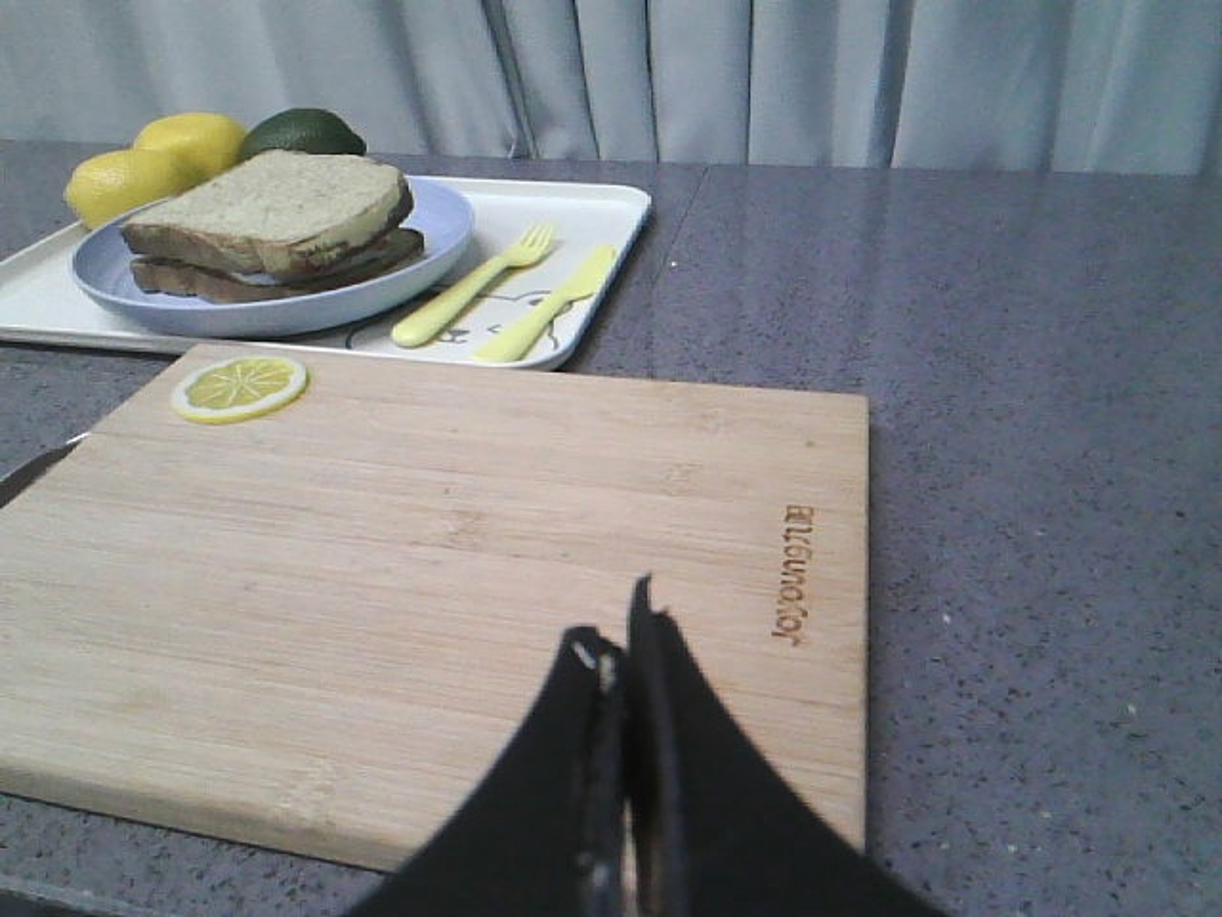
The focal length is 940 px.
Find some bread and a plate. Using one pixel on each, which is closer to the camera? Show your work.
Bread: at (287, 214), depth ≈ 49.2 cm
Plate: at (443, 214), depth ≈ 62.2 cm
Depths: 49.2 < 62.2
Answer: bread
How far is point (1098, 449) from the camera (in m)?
0.396
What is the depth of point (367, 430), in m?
0.400
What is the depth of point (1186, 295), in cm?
51.6
